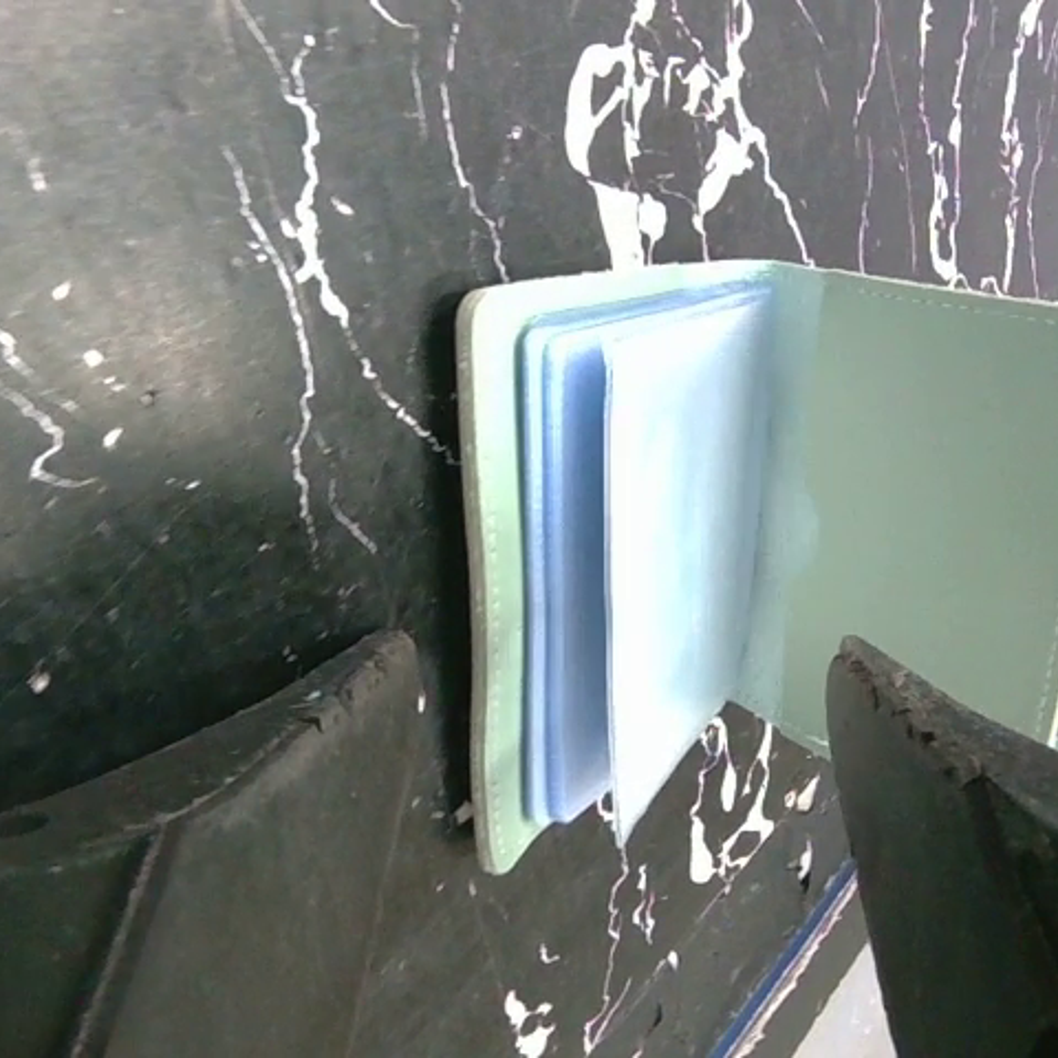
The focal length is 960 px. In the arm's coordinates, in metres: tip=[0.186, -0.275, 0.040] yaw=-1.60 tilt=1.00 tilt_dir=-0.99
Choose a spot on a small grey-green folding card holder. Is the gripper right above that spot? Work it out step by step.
Small grey-green folding card holder: at (942, 391)
Where the gripper would land: (527, 617)
Error right in the image ≈ 0.065 m
Error up in the image ≈ 0.034 m
Image right, in the arm's axes = (cos(yaw), sin(yaw)) = (cos(-1.60), sin(-1.60)) = (-0.029, -1.000)
Image up, in the arm's axes = (-sin(yaw), cos(yaw)) = (1.000, -0.029)
Move = error right × image right + error up × image up = 0.065 × (-0.029, -1.000) + 0.034 × (1.000, -0.029) = (0.032, -0.066) m
Target = tip + move = (0.186, -0.275) + (0.032, -0.066) = (0.218, -0.341) m
Distance to move = √(0.032² + (-0.066)²) = 0.073 m
Lined up (within 0.02 m)? 0.073 ≥ 0.02, so no
